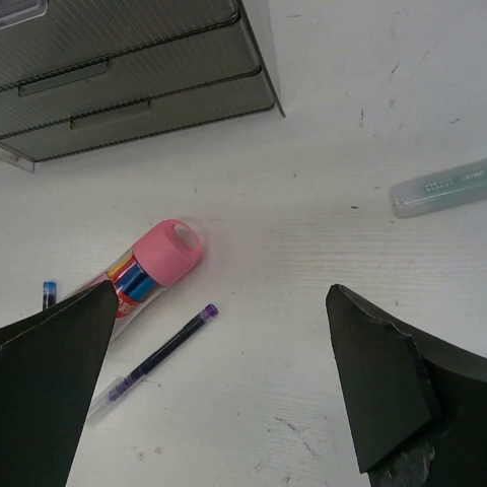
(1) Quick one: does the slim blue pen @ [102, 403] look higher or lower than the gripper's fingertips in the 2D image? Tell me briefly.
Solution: The slim blue pen @ [102, 403] is lower in the 2D image.
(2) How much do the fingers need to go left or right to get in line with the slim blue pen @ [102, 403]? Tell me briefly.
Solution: For the slim blue pen @ [102, 403]: 0.10 m to the left.
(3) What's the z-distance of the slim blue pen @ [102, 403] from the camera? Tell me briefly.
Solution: About 0.32 m.
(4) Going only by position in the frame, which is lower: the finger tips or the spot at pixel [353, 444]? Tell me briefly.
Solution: In the frame, the spot at pixel [353, 444] appears lower than the finger tips.
